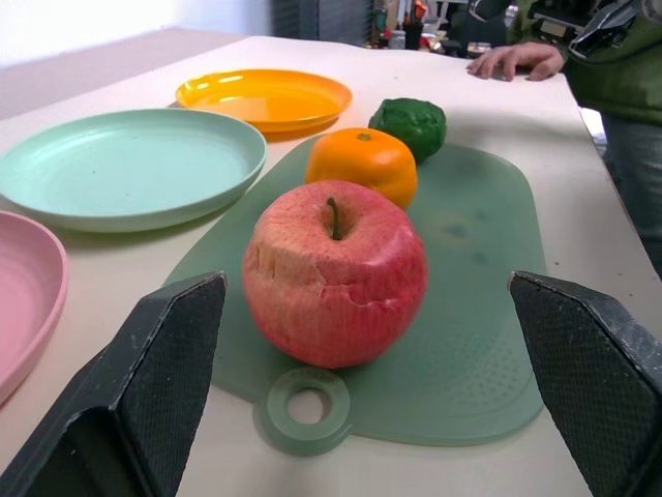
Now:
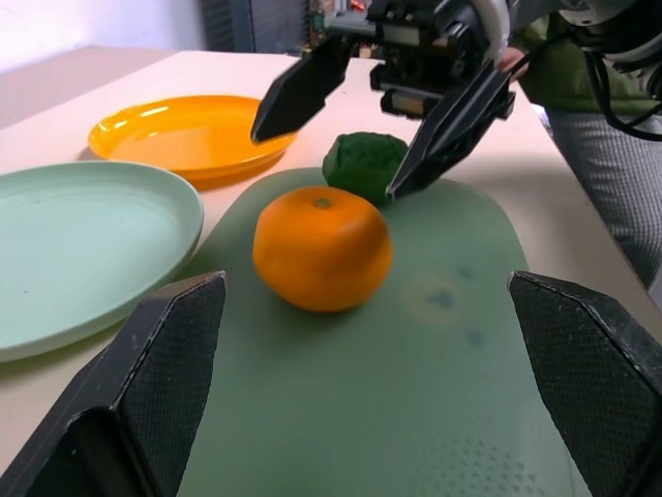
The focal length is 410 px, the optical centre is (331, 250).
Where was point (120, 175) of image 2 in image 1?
[201, 121]
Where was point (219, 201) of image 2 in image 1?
[278, 150]
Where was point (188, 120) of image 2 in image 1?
[257, 89]
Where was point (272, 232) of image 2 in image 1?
[322, 153]
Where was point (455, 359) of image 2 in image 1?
[458, 269]
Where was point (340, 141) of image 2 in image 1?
[385, 103]
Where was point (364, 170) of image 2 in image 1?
[403, 128]
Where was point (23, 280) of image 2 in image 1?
[125, 187]
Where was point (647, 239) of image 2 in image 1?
out of view
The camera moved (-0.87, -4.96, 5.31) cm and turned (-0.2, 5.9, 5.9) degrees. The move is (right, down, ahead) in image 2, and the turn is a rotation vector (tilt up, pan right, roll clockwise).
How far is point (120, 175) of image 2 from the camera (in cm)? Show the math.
Match in image 1: (201, 121)
Lens distortion: small
Without the rotation = (201, 121) rotated by (0.2, -5.9, -5.9) degrees = (139, 131)
Disparity in y = 131 − 175 = -44 px
Pixels from centre = 131 − 250 = -119 px
Depth = (focal length × move down − pixels from centre × move ahead) / disparity = (410 × (-4.96) − (-119) × 5.31) / (-44) = (-2033.6 − (-631.89)) / (-44) = -1401.71 / (-44) = 31.9 cm
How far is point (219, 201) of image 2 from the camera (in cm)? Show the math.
Match in image 1: (278, 150)
Lens distortion: small
Without the rotation = (278, 150) rotated by (0.2, -5.9, -5.9) degrees = (224, 155)
Disparity in y = 155 − 201 = -46 px
Pixels from centre = 155 − 250 = -95 px
Depth = (focal length × move down − pixels from centre × move ahead) / disparity = (410 × (-4.96) − (-95) × 5.31) / (-46) = (-2033.6 − (-504.45)) / (-46) = -1529.15 / (-46) = 33.2 cm
